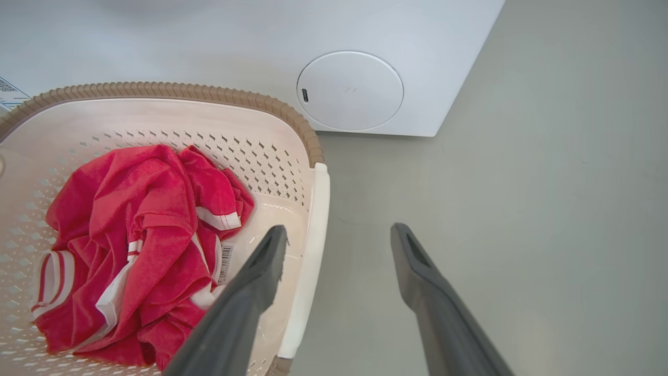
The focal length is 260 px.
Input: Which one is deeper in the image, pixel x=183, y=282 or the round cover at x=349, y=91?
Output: the round cover at x=349, y=91
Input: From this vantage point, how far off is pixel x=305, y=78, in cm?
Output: 27.1 cm
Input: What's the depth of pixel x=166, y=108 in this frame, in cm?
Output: 22.3 cm
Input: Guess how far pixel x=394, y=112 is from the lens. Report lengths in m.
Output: 0.309 m
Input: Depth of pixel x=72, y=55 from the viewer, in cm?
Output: 25.6 cm
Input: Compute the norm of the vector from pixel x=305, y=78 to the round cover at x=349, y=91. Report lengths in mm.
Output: 50 mm
